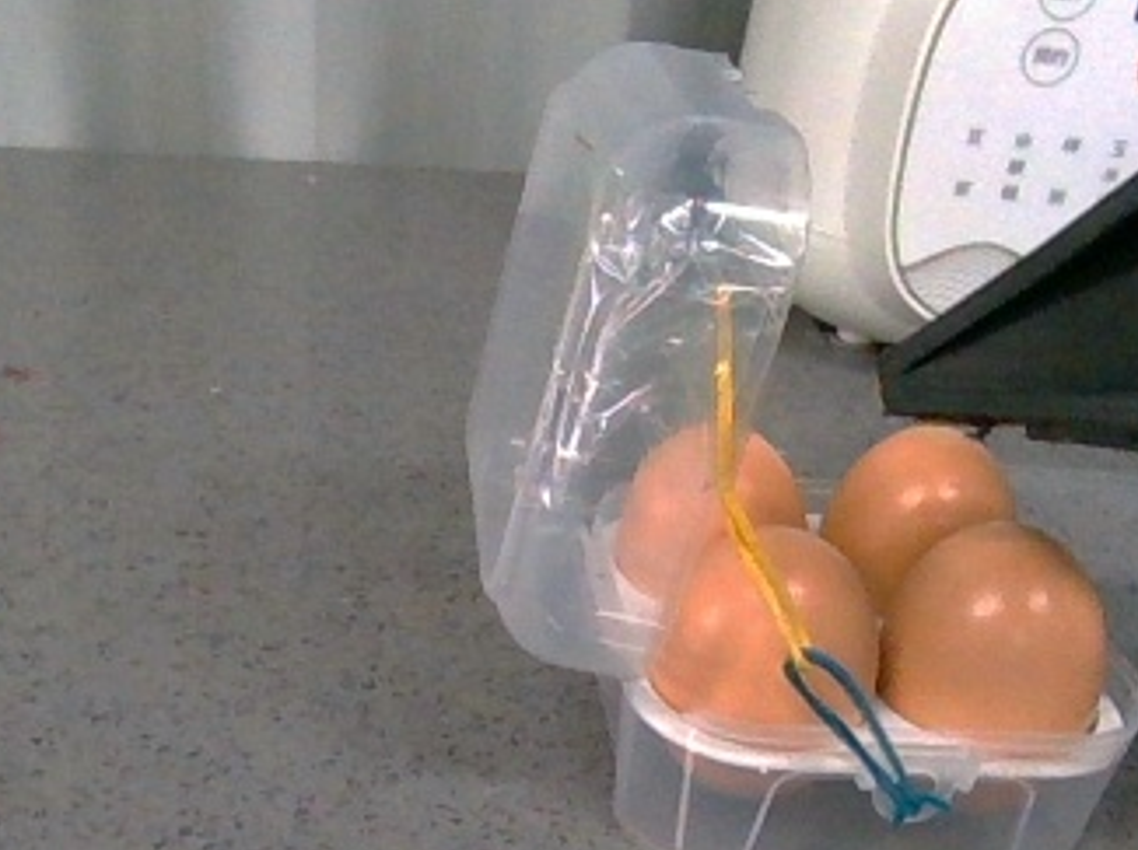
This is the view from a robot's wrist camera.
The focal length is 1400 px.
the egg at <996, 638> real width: 3.9 centimeters
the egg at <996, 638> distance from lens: 25.0 centimeters
